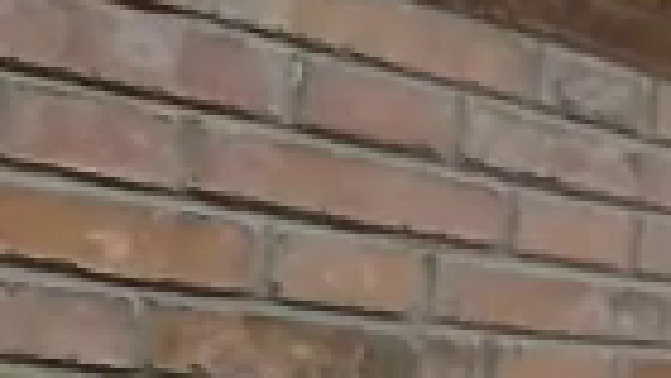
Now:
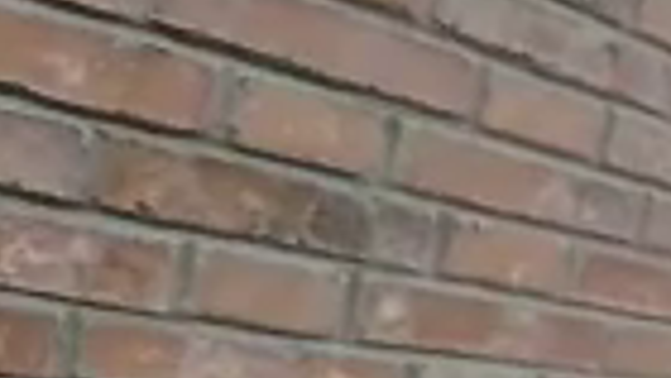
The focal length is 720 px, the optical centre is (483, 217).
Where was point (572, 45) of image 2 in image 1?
[595, 161]
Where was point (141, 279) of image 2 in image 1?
out of view
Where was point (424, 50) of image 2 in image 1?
[453, 185]
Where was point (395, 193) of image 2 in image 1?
[438, 327]
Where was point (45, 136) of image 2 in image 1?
[96, 309]
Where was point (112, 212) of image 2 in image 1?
[167, 376]
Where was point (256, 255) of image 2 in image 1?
out of view
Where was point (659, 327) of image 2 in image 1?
out of view
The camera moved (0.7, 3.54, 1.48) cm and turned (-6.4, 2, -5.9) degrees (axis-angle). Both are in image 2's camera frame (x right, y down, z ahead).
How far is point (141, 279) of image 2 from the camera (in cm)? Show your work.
In image 1: out of view, so can't triangulate
Depth: about 44.4 cm
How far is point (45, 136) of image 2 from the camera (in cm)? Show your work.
In image 1: (96, 309)
Lens distortion: too large to triangulate
Depth: about 40.3 cm
